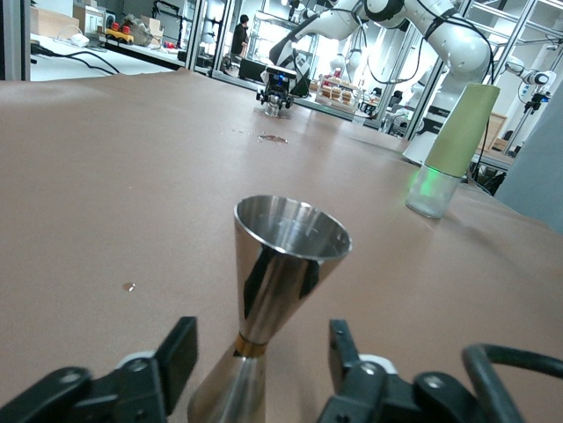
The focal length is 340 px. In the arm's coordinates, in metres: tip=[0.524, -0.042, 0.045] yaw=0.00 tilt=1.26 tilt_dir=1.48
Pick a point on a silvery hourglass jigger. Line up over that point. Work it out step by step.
Silvery hourglass jigger: at (274, 291)
Spot straight below the gripper: (261, 348)
Offset right in the image ~ -0.005 m (measured parallel to the ground, though from here the point appears right of the landing spot)
Offset up in the image ~ -0.019 m (measured parallel to the ground, though from here the point appears above the landing spot)
Image right, in the arm's axes = (cos(yaw), sin(yaw)) = (cos(0.00), sin(0.00)) = (1.000, 0.000)
Image up, in the arm's axes = (-sin(yaw), cos(yaw)) = (0.000, 1.000)
Move = offset right * image right + offset up * image up = -0.005 * (1.000, 0.000) + (-0.019) * (0.000, 1.000) = (-0.005, -0.019) m
Goal = tip + move = (0.524, -0.042) + (-0.005, -0.019) = (0.519, -0.061) m
Length of the move = sqrt((-0.005)**2 + (-0.019)**2) = 0.01965 m
Lined up already (within 0.02 m)? 0.01965 < 0.02, so yes
